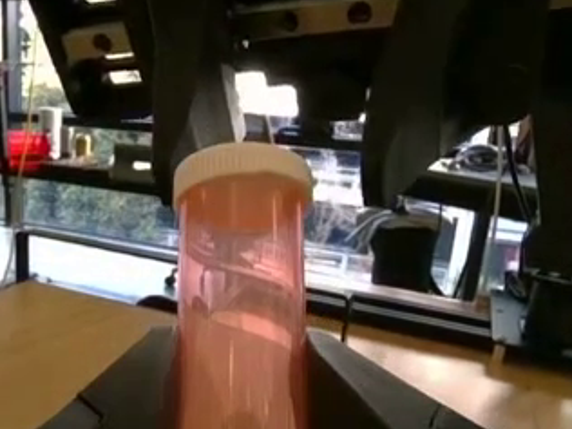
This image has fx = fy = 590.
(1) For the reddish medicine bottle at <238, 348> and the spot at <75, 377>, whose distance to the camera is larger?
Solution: The spot at <75, 377>.
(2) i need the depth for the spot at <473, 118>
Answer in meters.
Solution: About 0.171 meters.
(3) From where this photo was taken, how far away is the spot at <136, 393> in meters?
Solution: About 0.072 meters.
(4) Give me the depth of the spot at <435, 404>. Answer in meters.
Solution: About 0.076 meters.
